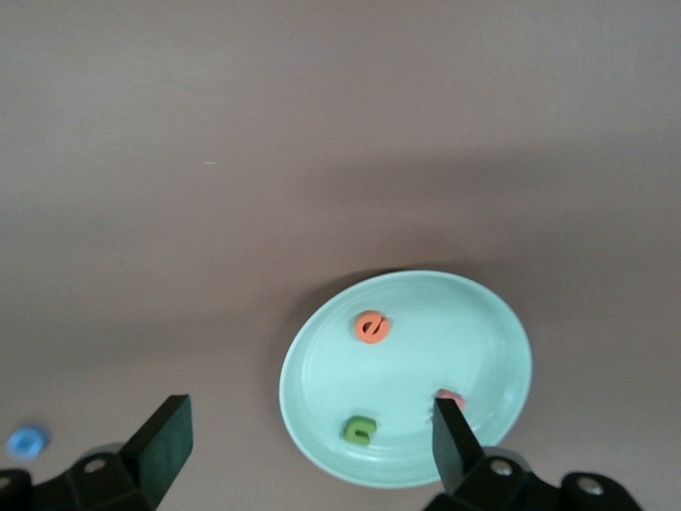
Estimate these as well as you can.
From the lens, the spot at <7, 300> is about 30.2cm away.
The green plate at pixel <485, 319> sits 32.4cm from the camera.
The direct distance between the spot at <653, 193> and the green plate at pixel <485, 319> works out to 16.0cm.
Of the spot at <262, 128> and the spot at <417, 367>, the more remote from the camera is the spot at <417, 367>.
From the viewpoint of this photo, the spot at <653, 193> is 31.2cm away.
